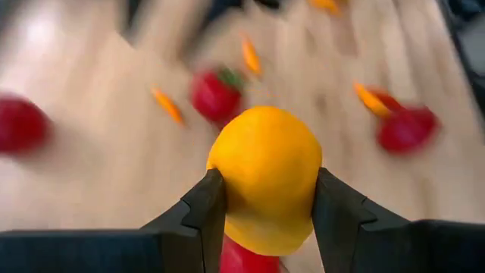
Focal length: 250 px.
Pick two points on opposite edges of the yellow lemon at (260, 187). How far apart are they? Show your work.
Real size ≈ 6.6 cm
Opposite edges: (251, 250), (272, 107)
Apparent size = sqrt((272 - 251)^2 + (250 - 107)^2) = 145 px
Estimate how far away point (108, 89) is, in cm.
32.6
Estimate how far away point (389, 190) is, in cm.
30.9
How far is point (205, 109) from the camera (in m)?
0.283
